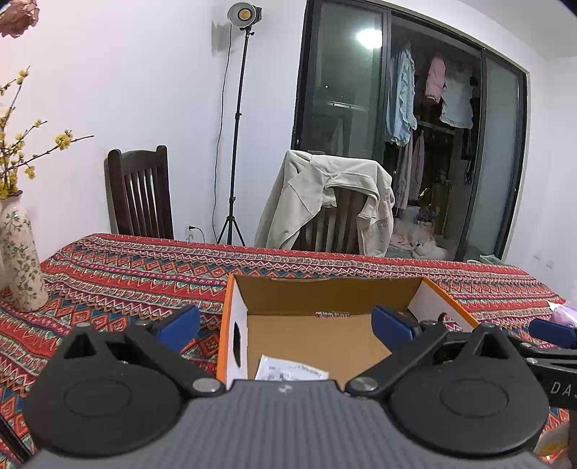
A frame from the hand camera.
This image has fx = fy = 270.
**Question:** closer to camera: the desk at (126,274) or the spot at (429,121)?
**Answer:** Looks like the desk at (126,274).

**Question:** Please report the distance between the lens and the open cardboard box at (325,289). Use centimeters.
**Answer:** Its depth is about 40.4 centimeters.

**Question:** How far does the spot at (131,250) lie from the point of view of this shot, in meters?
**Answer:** Estimated at 0.563 meters.

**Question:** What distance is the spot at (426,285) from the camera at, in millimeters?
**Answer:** Looks like 412 millimeters.

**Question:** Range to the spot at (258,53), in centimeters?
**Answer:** Depth: 150.0 centimeters.

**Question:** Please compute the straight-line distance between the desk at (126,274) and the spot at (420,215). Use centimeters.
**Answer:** Roughly 383.7 centimeters.

